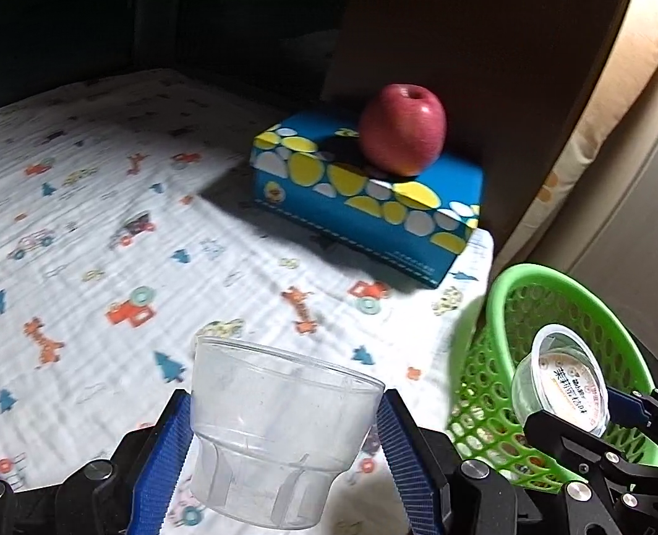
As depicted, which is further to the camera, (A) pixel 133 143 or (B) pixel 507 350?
(A) pixel 133 143

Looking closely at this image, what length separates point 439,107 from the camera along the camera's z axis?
32.4 centimetres

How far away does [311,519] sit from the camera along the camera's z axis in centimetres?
10.4

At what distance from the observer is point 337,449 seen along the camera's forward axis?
105 millimetres

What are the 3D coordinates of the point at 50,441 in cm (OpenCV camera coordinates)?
(-17.9, 11.1, 17.9)

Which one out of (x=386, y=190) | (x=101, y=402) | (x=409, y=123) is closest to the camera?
(x=101, y=402)

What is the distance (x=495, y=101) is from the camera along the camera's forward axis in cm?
38.4

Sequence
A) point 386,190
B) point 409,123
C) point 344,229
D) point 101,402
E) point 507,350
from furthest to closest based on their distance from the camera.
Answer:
point 344,229, point 386,190, point 409,123, point 507,350, point 101,402

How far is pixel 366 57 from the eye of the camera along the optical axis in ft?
1.395

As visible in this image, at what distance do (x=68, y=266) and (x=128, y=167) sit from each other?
6.90 inches

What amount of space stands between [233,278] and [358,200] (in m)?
0.132

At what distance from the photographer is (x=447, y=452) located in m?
0.086

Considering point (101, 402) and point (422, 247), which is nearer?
point (101, 402)

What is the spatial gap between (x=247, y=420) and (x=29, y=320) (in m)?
0.254

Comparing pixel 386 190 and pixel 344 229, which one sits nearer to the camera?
pixel 386 190

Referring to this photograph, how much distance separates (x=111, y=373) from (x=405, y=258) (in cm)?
28.1

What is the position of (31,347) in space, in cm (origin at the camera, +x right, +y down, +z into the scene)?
(-22.4, 5.7, 21.9)

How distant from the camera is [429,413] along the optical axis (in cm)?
26.9

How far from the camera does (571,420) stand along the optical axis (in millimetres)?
156

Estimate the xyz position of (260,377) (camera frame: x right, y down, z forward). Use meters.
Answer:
(-0.019, 0.030, 0.101)

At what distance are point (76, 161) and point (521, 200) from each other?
1.843ft

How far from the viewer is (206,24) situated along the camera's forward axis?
24.52 inches

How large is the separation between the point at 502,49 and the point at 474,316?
0.975ft
